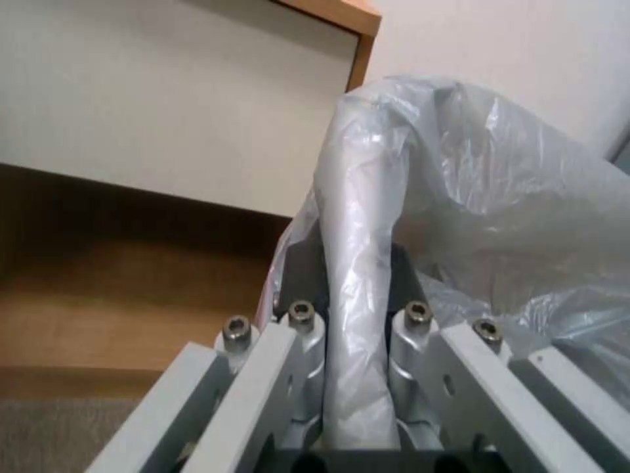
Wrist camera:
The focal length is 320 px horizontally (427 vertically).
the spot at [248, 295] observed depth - 526 mm
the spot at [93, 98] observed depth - 241 mm
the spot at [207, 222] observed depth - 604 mm
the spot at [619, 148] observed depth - 772 mm
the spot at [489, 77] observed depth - 637 mm
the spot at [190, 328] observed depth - 454 mm
